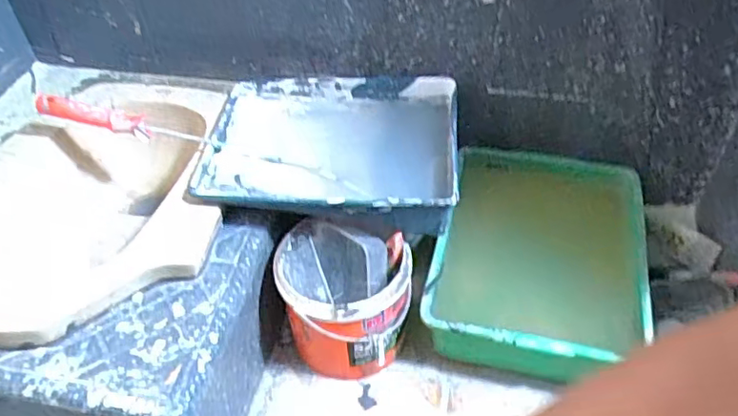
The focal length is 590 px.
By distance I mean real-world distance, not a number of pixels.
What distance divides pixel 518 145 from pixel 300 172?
0.430m

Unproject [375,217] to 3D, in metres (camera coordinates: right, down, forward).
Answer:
(0.008, 0.012, 0.779)

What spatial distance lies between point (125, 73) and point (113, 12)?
130mm

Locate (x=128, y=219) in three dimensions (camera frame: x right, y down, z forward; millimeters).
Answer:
(-383, 19, 935)

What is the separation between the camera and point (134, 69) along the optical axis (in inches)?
44.18

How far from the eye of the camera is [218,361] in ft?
2.388

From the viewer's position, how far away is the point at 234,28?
102.2cm

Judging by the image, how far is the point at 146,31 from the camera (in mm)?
1052

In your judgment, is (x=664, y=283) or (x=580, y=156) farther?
(x=580, y=156)

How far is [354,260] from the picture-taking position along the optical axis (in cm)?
91.2

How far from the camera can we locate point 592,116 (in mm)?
1015

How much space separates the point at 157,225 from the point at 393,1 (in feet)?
1.645

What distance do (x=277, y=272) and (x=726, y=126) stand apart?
30.16 inches

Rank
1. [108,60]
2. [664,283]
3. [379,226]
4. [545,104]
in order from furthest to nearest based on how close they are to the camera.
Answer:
[108,60] → [545,104] → [664,283] → [379,226]

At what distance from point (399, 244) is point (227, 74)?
1.672 feet

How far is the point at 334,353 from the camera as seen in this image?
0.889m

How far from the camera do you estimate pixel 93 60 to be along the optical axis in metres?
1.118

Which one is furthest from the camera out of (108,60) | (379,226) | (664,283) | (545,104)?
(108,60)

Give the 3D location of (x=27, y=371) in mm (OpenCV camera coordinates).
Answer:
(-398, 191, 684)

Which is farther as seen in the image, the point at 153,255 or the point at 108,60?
the point at 108,60

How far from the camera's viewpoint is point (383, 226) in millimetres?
805

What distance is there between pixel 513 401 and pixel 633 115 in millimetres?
519

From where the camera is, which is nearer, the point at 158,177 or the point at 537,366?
the point at 537,366
